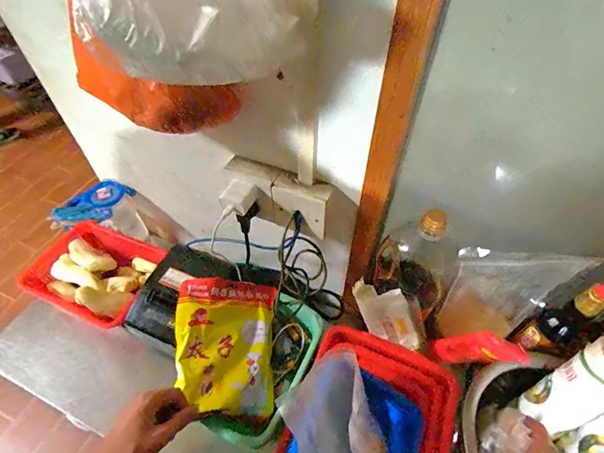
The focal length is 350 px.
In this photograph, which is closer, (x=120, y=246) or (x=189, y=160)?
(x=189, y=160)

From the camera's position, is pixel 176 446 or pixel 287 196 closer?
pixel 287 196

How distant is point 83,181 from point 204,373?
465mm

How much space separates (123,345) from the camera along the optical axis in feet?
2.37

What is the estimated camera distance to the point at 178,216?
83.8cm

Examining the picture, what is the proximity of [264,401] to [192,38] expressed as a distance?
20.90 inches

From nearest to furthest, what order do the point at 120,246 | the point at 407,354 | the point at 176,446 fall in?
the point at 407,354
the point at 176,446
the point at 120,246

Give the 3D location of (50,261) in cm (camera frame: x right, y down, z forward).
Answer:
(-57.0, 8.0, 78.7)

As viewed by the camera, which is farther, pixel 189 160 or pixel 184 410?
pixel 189 160

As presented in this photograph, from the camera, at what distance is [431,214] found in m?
0.49

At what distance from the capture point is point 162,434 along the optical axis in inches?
17.07

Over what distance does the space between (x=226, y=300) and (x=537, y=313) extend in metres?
0.54

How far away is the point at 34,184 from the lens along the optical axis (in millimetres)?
648

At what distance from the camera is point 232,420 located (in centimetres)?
54.3

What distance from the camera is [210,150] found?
2.298ft

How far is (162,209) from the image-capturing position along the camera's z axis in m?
0.82

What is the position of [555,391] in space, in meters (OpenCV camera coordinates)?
(0.370, 0.240, 0.507)

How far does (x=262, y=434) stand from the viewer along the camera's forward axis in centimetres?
54.1

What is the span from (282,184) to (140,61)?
25.2 cm

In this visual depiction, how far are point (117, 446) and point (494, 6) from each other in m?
0.97

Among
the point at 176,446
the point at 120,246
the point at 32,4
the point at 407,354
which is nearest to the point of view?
the point at 32,4

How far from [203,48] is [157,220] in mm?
634

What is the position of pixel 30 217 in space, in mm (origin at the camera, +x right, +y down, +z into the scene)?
(-541, -19, 692)
